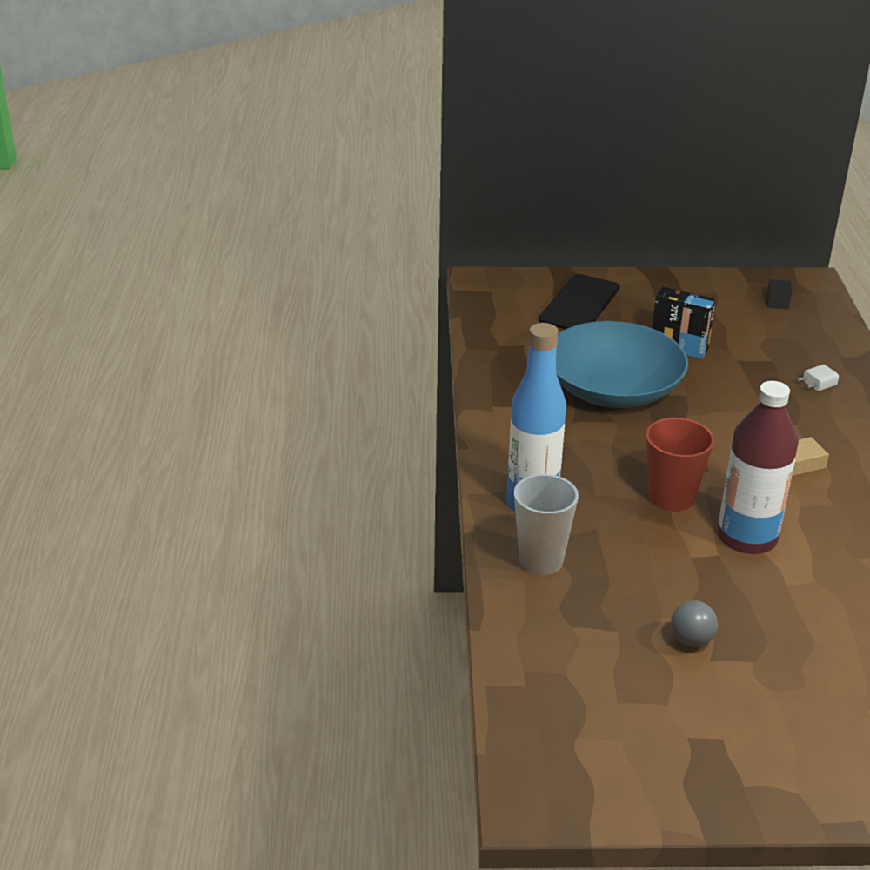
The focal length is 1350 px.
Input: Which sits further from the lens, the charger at x=819, y=378 or the bottle at x=759, y=474?
Output: The charger
Input: How far apart are the bottle at x=759, y=474 and point x=586, y=344 in real space, point to point?
Output: 43 cm
Input: Quick check: how far is the block at x=779, y=294 from the charger at x=819, y=378?
Output: 21 cm
Input: How much distance separates the camera from point x=117, y=390?
Output: 304 cm
Input: How much distance separates the camera from the block at x=779, y=294?
Output: 193 cm
